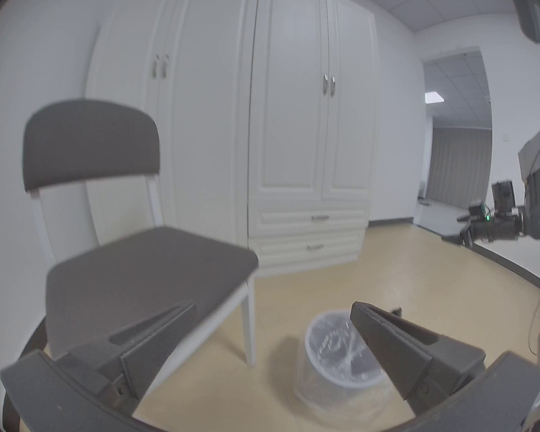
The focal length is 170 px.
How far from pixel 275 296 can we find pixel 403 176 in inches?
83.54

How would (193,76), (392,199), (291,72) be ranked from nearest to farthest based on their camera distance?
(193,76)
(291,72)
(392,199)

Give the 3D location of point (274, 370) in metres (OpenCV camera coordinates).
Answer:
(0.015, 0.512, 0.443)

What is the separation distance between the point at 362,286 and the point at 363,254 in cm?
42.5

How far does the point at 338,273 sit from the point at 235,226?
27.65 inches

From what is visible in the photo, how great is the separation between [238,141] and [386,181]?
5.820 ft

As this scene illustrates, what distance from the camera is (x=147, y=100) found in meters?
0.544

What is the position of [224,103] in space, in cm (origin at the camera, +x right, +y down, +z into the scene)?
(-19.5, -48.5, 64.4)

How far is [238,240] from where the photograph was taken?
85.0cm

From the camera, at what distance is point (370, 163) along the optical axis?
36.67 inches

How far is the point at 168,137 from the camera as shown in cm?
62.3

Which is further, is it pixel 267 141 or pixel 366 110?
pixel 366 110

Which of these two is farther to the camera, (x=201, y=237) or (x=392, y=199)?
(x=392, y=199)

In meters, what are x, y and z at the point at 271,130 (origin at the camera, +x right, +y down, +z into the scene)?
(0.005, -0.392, 0.733)

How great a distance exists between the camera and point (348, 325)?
399 millimetres

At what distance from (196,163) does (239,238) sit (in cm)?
40.9

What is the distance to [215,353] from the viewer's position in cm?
48.8

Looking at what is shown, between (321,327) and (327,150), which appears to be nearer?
(321,327)

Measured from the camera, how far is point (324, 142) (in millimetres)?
819

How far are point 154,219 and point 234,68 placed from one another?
0.698 m

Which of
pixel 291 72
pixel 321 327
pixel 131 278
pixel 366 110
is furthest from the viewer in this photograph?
pixel 366 110

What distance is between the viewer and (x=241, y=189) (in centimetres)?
77.9

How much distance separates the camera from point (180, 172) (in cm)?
68.1
